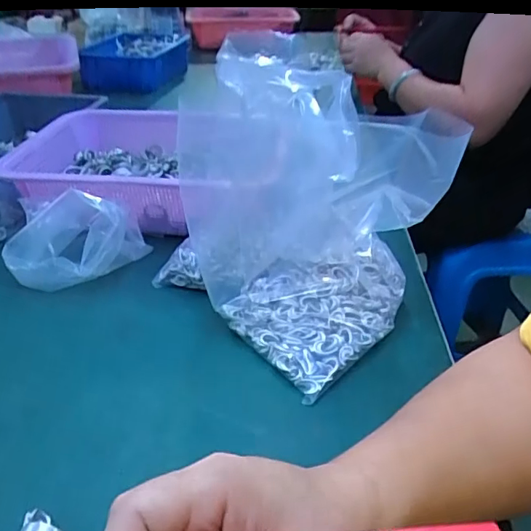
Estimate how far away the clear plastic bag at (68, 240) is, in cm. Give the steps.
Endpoints: (6, 267), (134, 219)
Actual size ≈ 13.2 cm
Apparent size = √((134 − 6)² + (267 − 219)²) = 137 px
Focal length ≈ 510 px
Distance from the camera = focal length × actual size / apparent size = 510 × 13.2 / 137 = 49.1 cm
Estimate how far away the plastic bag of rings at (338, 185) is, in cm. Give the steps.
Endpoints: (463, 120), (290, 380)
Actual size ≈ 26.0 cm
Apparent size = √((463 − 290)² + (380 − 120)²) = 312 px
Distance from the camera = focal length × actual size / apparent size = 510 × 26.0 / 312 = 42.5 cm
